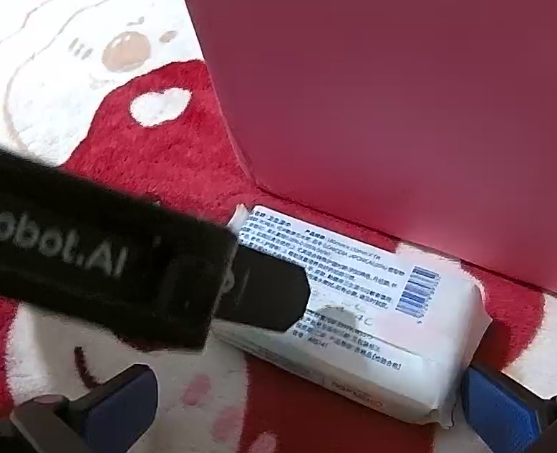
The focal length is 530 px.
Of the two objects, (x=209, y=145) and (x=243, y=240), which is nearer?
(x=243, y=240)

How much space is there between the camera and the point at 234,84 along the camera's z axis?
6.72 inches

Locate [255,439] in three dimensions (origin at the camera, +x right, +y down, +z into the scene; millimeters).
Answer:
(-7, 60, 144)

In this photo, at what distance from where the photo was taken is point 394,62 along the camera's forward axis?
128 millimetres

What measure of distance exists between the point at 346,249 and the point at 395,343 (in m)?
0.033

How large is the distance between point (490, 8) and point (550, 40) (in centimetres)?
1.5

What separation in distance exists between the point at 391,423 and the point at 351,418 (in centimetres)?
1.1

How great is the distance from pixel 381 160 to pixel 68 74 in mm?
239

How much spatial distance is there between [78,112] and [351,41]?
197 millimetres

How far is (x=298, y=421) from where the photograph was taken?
0.146 meters

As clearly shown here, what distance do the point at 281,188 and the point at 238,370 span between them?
0.238ft

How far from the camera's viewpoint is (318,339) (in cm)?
14.4

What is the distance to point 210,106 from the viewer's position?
0.254 meters

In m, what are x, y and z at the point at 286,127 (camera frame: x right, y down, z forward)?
(0.002, -0.032, 0.173)

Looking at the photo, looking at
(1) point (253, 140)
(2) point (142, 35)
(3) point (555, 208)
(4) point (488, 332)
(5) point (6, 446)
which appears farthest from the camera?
(2) point (142, 35)

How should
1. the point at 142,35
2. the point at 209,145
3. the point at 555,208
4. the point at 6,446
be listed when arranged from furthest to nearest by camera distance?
the point at 142,35, the point at 209,145, the point at 555,208, the point at 6,446

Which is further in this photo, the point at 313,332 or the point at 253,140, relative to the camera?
the point at 253,140

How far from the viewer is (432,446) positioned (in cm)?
13.5

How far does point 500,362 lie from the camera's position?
0.147 metres

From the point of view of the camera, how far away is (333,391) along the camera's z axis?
0.149 metres

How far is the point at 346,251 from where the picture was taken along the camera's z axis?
157 millimetres

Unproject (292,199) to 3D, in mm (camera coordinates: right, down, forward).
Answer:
(5, -10, 202)
